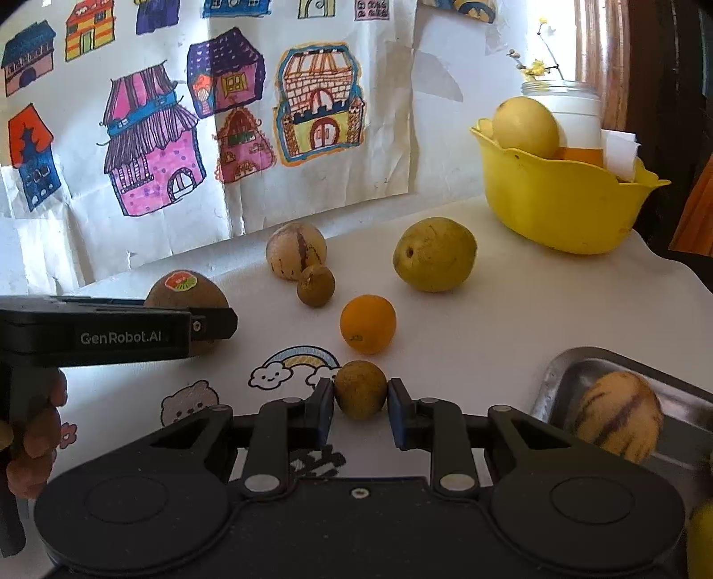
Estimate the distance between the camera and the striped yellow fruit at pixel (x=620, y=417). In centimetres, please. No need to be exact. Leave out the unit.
11
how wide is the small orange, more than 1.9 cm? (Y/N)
Y
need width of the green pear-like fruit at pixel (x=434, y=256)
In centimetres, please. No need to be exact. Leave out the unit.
5
